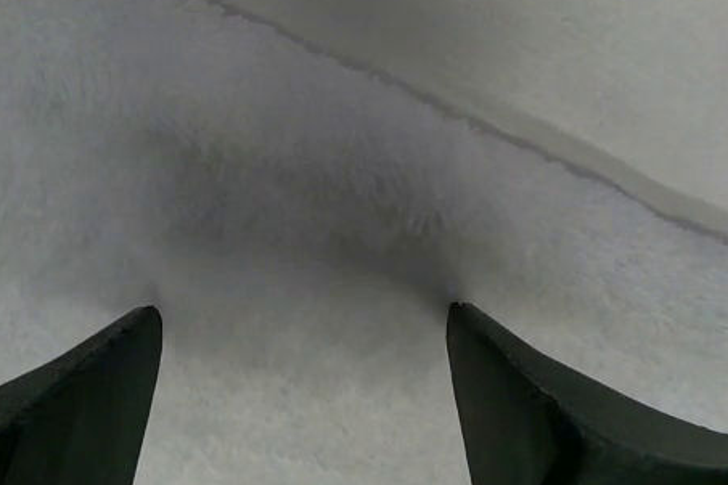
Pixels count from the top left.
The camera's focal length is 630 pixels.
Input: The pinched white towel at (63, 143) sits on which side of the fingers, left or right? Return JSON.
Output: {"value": "left"}
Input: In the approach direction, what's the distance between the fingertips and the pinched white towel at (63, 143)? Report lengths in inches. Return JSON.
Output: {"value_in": 0.9}
